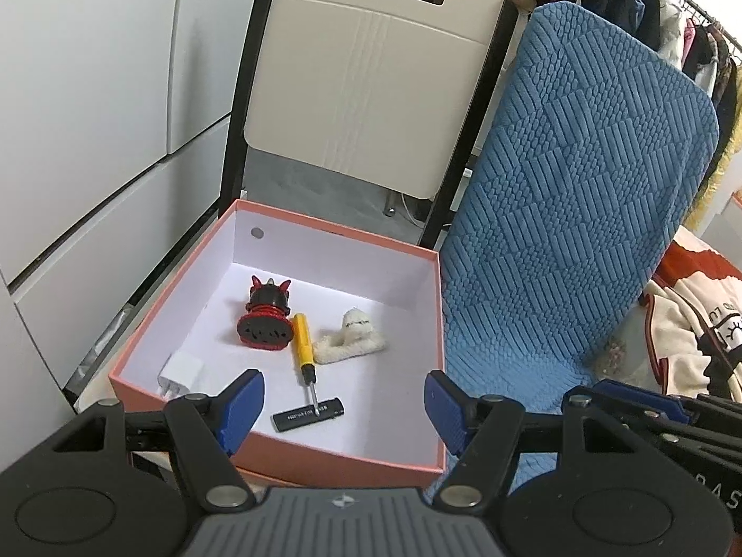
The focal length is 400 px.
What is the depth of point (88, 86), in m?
0.348
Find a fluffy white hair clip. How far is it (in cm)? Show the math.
Position in the image: (356, 339)
Opposite edges: (314, 342), (372, 328)
Size in pixels = sqrt((372 - 314)**2 + (342 - 328)**2) = 60 px
Real size ~ 8.0 cm
Depth = focal length * real size / size in pixels = 400 * 8.0 / 60 = 53.3 cm
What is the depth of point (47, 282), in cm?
39.9
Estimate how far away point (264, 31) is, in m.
0.457
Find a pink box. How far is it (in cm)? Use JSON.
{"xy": [386, 442], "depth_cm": 44.7}
